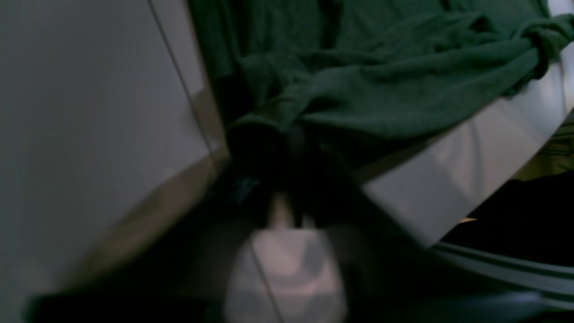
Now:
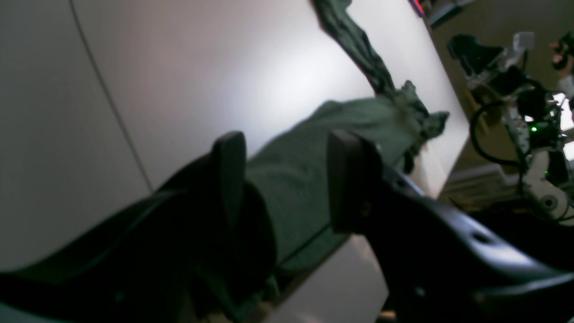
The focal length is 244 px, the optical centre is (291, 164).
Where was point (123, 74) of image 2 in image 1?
out of view
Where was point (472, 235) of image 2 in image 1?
on the gripper
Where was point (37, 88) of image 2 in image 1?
out of view
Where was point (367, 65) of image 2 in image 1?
out of view
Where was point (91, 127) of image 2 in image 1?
out of view
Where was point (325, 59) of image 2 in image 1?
out of view
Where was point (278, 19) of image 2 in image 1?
out of view
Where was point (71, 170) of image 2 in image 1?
out of view
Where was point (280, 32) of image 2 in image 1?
out of view
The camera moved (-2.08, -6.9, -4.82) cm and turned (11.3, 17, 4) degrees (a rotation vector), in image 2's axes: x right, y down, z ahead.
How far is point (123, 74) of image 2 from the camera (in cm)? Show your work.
Same point in image 1: out of view, so can't triangulate
Estimated depth ~ 18.7 cm
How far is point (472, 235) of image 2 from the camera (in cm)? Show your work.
Same point in image 1: it moves with the camera, so can't triangulate
Estimated depth ~ 5.9 cm
